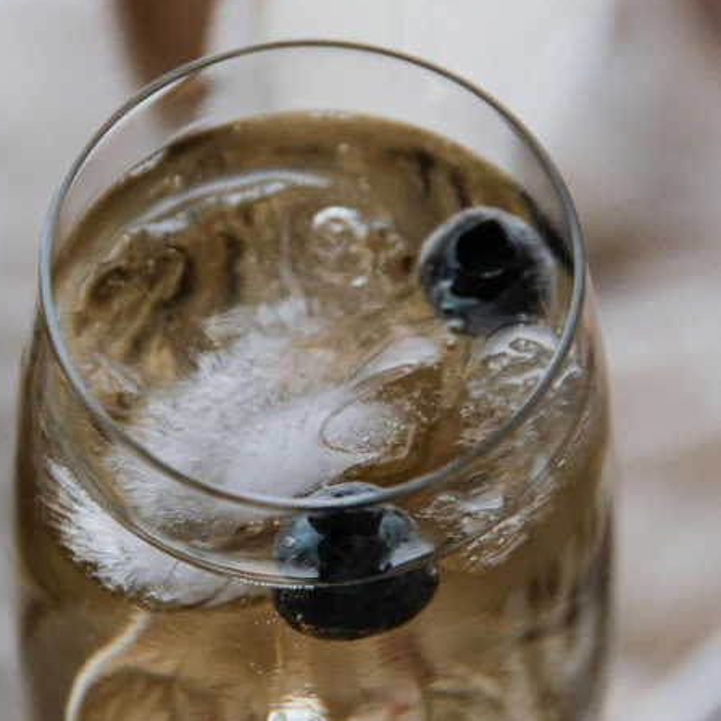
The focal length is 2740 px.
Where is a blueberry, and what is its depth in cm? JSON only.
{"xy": [349, 570], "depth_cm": 26.4}
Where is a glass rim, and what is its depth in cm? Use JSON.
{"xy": [271, 499], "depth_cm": 25.7}
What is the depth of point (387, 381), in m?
0.291
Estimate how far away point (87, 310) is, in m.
0.297
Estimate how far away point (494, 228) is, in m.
0.296
